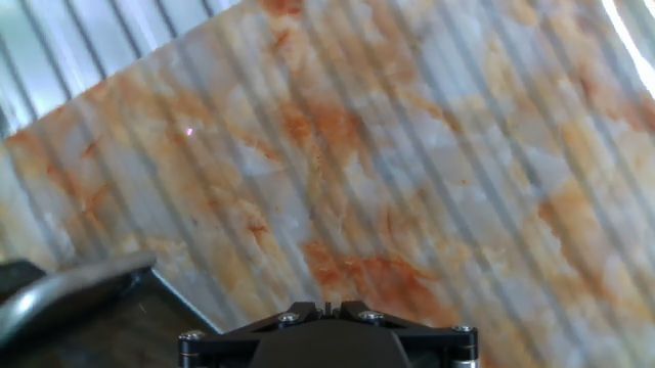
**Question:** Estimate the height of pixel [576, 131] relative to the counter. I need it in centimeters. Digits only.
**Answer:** 0.0

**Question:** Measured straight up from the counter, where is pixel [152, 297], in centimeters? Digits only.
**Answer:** 3.8

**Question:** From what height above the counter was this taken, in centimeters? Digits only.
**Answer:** 45.2

